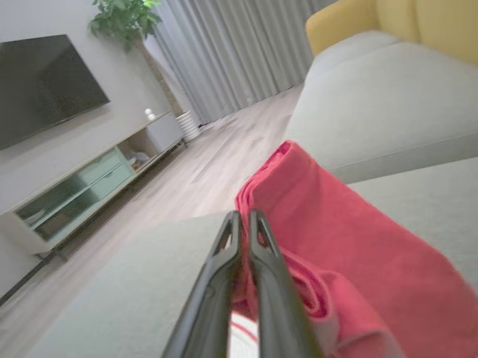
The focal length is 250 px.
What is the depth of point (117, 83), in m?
2.80
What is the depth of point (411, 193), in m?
0.30
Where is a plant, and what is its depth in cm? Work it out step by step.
Location: (125, 20)
Edge pixels: (90, 25), (153, 25)
Size in the image = 153 - 90 = 63 px
Real size ≈ 68.2 cm
Distance = focal length * real size / size in the image = 250 * 68.2 / 63 = 270.6 cm
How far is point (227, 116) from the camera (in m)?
3.87
